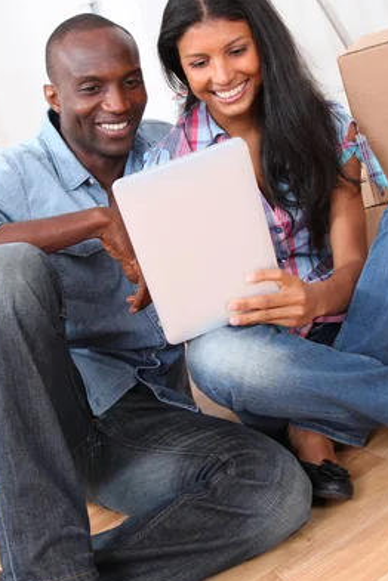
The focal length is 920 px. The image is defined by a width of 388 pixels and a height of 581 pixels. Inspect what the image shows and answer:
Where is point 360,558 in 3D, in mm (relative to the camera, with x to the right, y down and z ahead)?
(193, 311, 1085)

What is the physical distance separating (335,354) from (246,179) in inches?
10.7

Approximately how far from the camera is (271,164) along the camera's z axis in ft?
4.48

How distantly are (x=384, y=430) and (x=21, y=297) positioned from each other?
0.61m

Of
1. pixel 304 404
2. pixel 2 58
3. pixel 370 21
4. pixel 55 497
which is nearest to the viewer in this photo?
pixel 55 497

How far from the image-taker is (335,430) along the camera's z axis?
1292mm

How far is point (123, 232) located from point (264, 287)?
0.20 metres

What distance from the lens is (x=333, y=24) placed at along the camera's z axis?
2.62m

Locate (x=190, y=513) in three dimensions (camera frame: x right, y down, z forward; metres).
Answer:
(0.00, 0.27, 1.12)

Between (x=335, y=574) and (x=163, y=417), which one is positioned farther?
(x=163, y=417)

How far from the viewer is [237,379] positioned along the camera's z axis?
4.01 ft

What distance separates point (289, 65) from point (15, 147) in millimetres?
433

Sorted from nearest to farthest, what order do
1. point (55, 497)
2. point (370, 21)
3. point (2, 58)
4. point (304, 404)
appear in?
point (55, 497)
point (304, 404)
point (370, 21)
point (2, 58)

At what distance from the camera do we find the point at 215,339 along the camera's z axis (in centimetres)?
124

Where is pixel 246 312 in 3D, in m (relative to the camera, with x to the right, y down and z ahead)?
(0.07, 0.03, 1.18)

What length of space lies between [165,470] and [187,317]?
0.70ft

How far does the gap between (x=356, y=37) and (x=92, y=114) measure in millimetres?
1633

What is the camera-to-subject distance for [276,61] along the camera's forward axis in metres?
1.33

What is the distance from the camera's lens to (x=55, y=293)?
1154 millimetres

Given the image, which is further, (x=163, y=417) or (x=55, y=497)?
(x=163, y=417)

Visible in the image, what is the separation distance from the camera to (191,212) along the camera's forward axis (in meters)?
1.09

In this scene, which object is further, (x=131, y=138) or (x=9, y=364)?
(x=131, y=138)

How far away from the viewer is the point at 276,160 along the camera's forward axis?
136 cm
